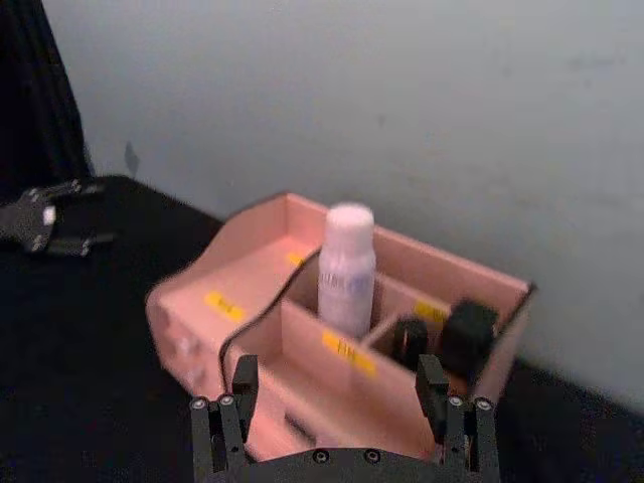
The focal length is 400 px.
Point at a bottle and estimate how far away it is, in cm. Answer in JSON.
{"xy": [347, 256], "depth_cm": 28.8}
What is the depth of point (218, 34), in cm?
54.0
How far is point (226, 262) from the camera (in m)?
0.423
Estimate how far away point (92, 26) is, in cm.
73.7
